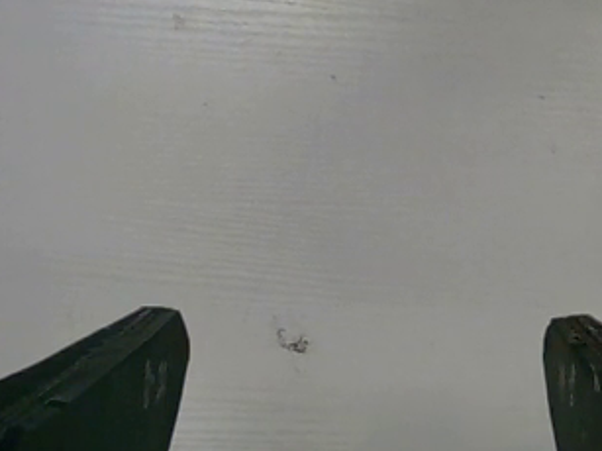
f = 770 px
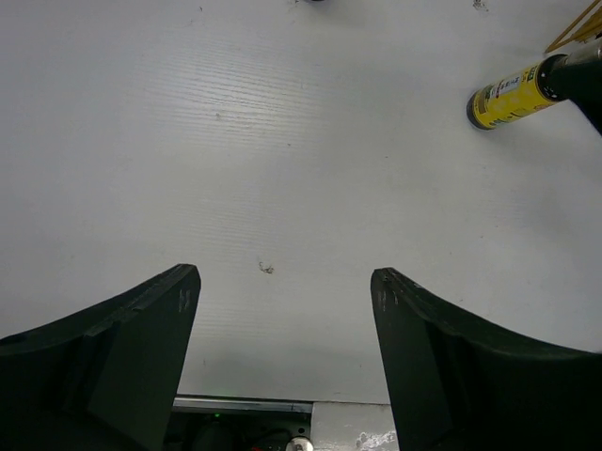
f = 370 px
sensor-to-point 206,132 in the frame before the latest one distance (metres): 0.368
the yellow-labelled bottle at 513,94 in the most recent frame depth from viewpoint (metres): 0.318
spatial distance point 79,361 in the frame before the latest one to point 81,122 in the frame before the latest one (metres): 0.274
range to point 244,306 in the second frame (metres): 0.378
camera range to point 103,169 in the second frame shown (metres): 0.358
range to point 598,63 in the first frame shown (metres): 0.364
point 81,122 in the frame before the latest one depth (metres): 0.369
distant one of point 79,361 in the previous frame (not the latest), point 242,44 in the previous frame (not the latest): point 242,44 in the previous frame (not the latest)
